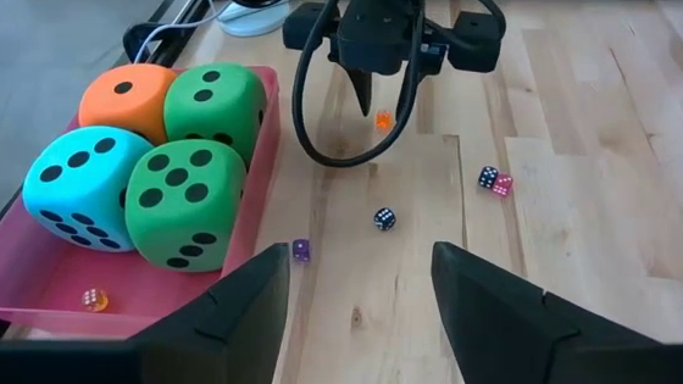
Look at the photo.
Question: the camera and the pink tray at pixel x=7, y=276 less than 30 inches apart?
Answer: Yes.

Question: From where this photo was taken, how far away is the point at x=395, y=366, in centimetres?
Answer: It's about 27.4 centimetres away.

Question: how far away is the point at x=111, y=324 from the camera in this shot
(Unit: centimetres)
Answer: Approximately 25.9 centimetres.

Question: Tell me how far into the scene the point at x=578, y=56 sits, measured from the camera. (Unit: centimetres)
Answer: Close to 46.6 centimetres.

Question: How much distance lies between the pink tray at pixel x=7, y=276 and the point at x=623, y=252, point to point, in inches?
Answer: 19.1 inches

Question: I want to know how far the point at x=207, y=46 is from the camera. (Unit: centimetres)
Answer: 52.6 centimetres, roughly.

